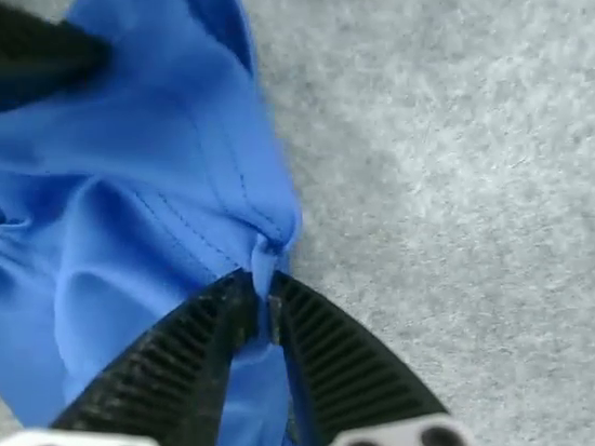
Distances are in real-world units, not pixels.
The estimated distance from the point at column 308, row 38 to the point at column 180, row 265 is 7.6 centimeters.
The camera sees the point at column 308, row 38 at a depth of 13.8 centimeters.
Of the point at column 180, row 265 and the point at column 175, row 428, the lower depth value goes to the point at column 175, row 428.
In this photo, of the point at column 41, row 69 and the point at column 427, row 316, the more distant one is the point at column 427, row 316.
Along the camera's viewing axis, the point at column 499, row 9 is 13.3 centimeters out.
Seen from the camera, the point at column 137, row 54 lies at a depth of 13.0 centimeters.
